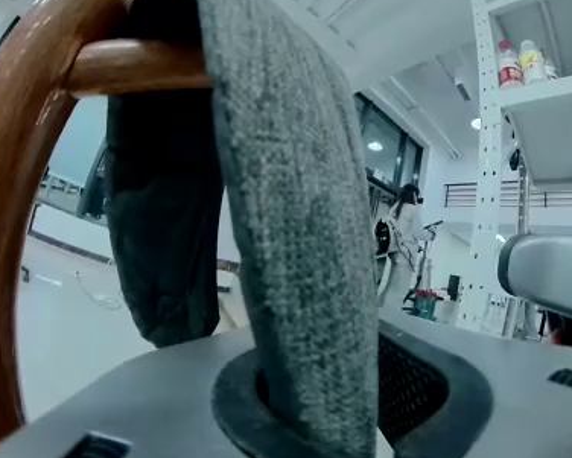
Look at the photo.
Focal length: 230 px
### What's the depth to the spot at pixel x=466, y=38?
approximately 42.0 inches

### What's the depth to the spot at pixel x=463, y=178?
approximately 175.4 inches

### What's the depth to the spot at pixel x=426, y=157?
approximately 188.5 inches

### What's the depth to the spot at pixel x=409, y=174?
approximately 200.2 inches

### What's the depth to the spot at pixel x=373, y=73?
approximately 71.3 inches

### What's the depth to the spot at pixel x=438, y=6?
approximately 38.5 inches

